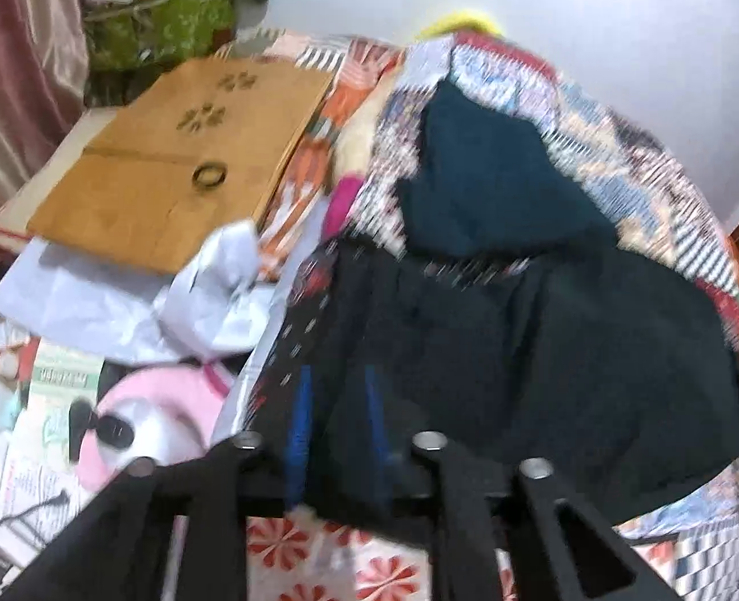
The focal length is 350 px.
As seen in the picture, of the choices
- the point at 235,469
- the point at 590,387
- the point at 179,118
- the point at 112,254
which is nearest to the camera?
the point at 235,469

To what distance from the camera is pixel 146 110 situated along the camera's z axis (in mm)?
433

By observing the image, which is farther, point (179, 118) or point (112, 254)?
point (179, 118)

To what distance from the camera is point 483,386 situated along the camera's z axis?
0.232 metres

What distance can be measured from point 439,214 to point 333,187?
130 mm

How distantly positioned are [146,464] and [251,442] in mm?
27

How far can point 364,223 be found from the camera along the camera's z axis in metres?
0.325

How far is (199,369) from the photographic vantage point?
320 mm

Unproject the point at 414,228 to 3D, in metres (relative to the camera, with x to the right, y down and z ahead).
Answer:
(0.044, -0.070, 0.336)

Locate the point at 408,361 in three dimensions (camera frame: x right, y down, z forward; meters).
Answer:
(0.027, 0.041, 0.235)

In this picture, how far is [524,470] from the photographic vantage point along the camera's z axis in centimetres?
6.9

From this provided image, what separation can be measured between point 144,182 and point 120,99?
132.1 centimetres

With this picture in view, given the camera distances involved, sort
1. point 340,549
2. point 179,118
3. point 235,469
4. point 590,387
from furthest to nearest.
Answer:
point 179,118 > point 590,387 > point 340,549 > point 235,469

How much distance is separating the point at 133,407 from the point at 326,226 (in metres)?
0.237

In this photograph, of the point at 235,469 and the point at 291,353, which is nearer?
the point at 235,469

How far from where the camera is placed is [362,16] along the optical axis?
1.101 meters

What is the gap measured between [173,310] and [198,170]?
0.205 m

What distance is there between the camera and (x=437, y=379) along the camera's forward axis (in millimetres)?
234

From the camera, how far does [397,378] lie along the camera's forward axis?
8.91 inches

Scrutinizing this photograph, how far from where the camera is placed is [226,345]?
298 millimetres

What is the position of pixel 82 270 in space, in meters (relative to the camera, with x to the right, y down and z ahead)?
(-0.389, -0.037, 0.359)

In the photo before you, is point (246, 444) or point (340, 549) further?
point (340, 549)

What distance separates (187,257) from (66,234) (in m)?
0.185
